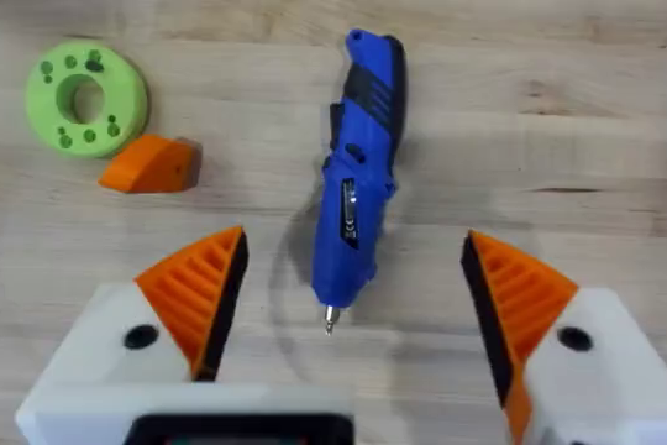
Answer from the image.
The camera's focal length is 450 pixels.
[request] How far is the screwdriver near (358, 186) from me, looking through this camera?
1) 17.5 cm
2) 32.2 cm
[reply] 2
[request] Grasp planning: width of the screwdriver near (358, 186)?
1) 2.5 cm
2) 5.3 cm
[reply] 2
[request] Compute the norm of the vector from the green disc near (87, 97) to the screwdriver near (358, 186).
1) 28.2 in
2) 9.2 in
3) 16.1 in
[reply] 2
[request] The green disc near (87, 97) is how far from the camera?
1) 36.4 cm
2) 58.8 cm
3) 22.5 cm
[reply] 1
